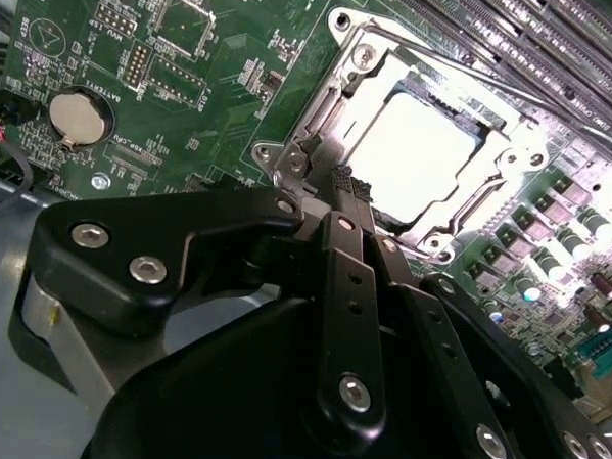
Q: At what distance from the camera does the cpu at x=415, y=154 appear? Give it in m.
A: Around 0.152 metres
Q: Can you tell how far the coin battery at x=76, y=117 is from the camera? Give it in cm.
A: Around 14.9 centimetres
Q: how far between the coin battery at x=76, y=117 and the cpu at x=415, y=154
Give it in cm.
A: Around 12.7 centimetres
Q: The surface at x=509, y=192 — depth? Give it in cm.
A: Around 16.7 centimetres
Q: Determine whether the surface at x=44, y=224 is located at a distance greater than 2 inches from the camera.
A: Yes
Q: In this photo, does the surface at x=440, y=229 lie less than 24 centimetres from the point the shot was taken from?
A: Yes
